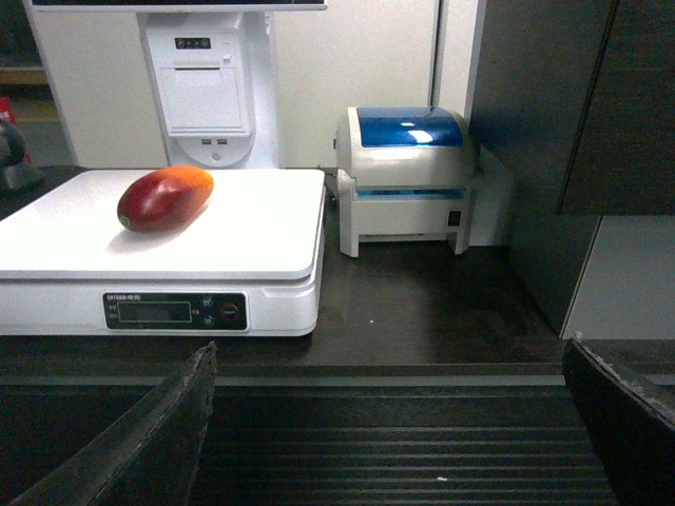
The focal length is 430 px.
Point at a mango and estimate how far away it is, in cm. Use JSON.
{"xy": [165, 197], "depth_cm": 40.3}
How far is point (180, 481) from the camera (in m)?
0.084
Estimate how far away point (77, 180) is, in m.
0.574
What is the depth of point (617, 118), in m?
0.263
